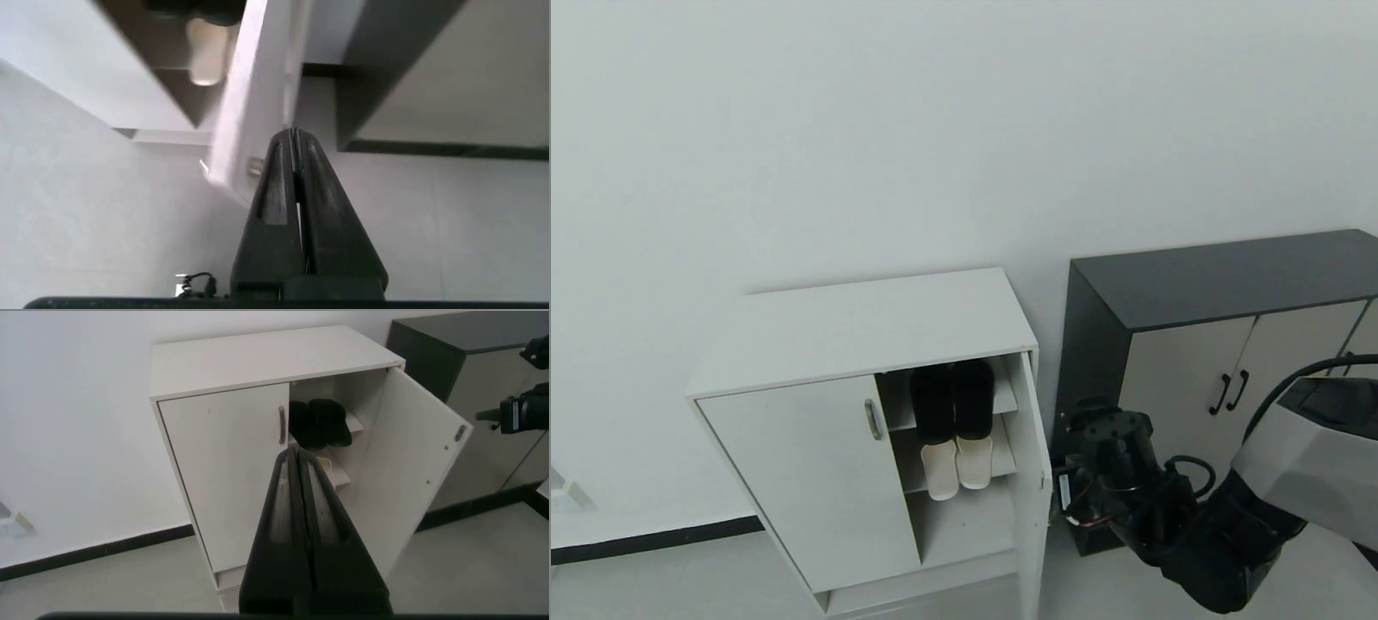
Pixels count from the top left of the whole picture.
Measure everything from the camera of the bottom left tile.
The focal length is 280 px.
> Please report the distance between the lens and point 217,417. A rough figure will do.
Estimated at 56 cm.
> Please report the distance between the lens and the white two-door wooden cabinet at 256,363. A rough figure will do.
Estimated at 59 cm.
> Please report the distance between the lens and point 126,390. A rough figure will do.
Estimated at 77 cm.
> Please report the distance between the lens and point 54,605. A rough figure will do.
Estimated at 104 cm.
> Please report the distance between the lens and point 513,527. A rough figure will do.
Estimated at 134 cm.
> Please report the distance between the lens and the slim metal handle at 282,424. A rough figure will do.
Estimated at 61 cm.
